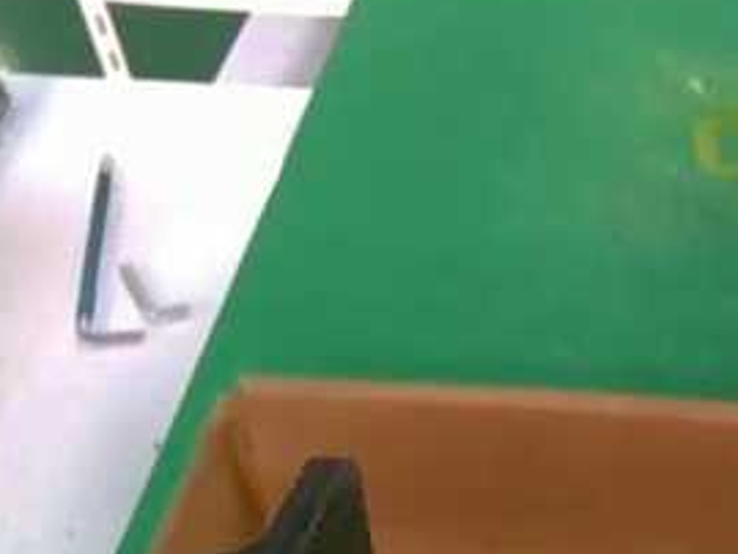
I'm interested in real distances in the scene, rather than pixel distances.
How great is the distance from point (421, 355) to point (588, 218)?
8.3cm

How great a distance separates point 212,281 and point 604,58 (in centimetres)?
21.5

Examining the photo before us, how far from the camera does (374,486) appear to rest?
1.008 feet

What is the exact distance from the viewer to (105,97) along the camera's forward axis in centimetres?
71.0

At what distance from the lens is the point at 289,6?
1479 mm

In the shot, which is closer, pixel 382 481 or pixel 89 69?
pixel 382 481

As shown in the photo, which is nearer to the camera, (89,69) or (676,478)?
(676,478)

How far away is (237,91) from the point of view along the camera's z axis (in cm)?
70.0

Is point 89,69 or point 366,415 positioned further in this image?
point 89,69

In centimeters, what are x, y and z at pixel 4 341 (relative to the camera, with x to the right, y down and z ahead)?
(-15.4, 3.1, 57.5)

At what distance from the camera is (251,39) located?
190.6cm

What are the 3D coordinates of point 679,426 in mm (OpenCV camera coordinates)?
(72, 34, 271)

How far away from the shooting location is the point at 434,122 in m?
0.46

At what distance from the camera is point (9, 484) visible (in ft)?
1.68

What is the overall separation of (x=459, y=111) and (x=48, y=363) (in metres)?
0.22

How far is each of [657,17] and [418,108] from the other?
0.371 feet

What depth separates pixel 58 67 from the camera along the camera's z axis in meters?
2.03

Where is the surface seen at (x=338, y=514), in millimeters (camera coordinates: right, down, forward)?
(-3, 29, 146)

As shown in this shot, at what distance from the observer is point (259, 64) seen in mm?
1889

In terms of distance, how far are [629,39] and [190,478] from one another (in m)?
0.28

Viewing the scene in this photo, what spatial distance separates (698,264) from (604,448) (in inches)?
4.78
